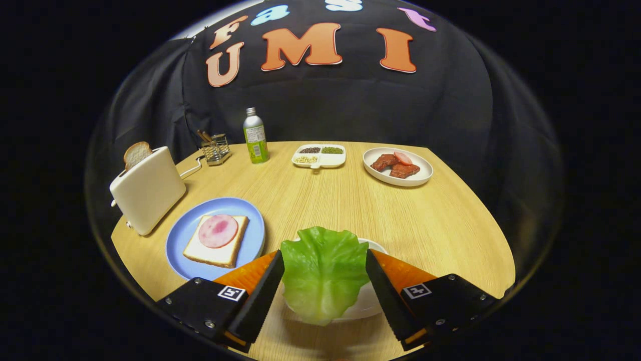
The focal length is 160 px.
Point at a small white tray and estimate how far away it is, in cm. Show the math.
Pixel: (330, 161)
Edges: (292, 156), (345, 156)
Span in the image = 345 - 292 = 53 px
Real span ~ 16.2 cm
Distance from the camera = focal length * real span / span in the image = 160 * 16.2 / 53 = 48.9 cm
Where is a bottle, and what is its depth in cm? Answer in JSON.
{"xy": [252, 126], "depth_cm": 41.3}
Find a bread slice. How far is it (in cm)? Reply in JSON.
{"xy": [221, 256], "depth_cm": 18.3}
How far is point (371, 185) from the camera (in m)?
0.38
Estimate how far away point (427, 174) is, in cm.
39.1
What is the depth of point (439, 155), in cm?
65.5
